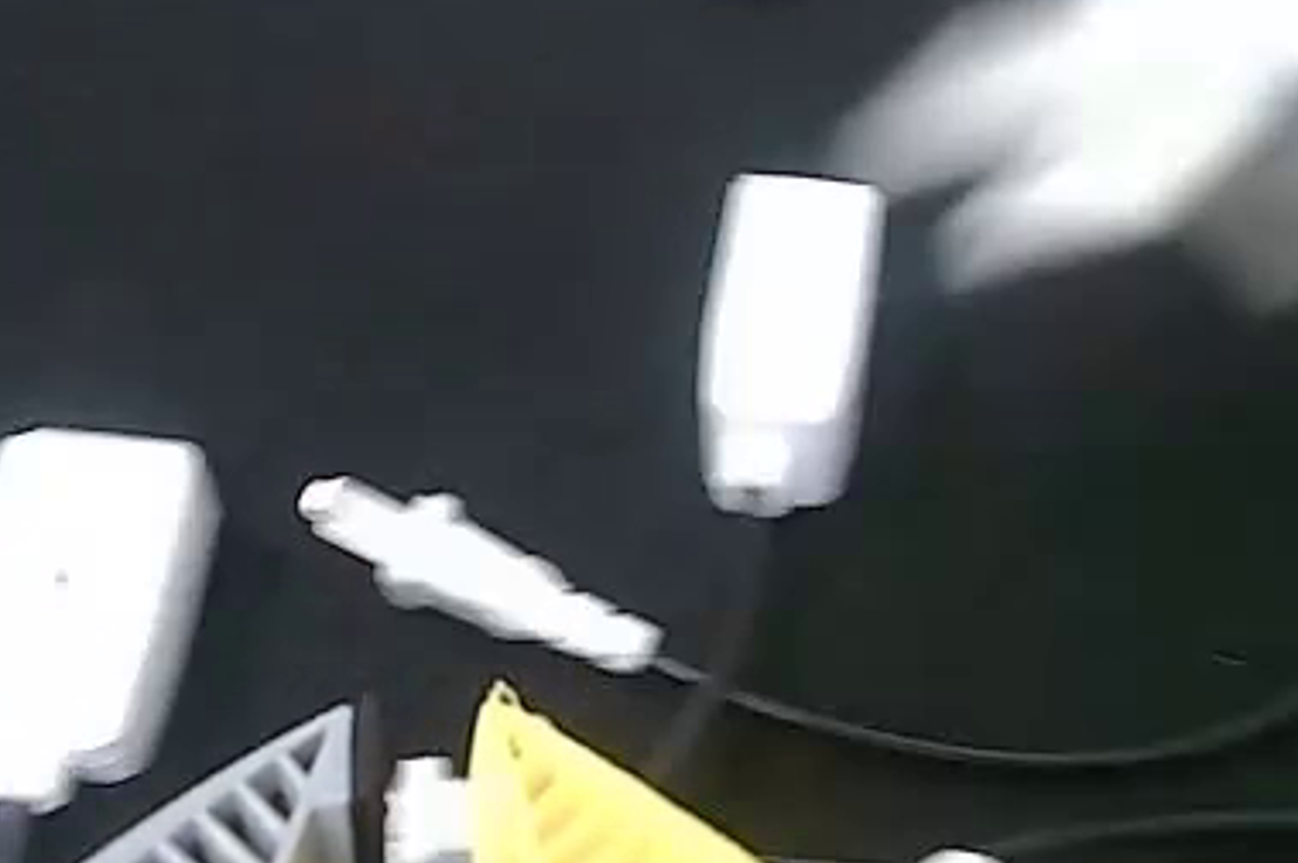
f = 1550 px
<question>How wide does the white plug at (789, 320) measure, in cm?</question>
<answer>2.5</answer>
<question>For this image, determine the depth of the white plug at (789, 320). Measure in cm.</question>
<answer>24.9</answer>
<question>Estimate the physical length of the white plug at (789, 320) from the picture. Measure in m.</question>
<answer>0.059</answer>
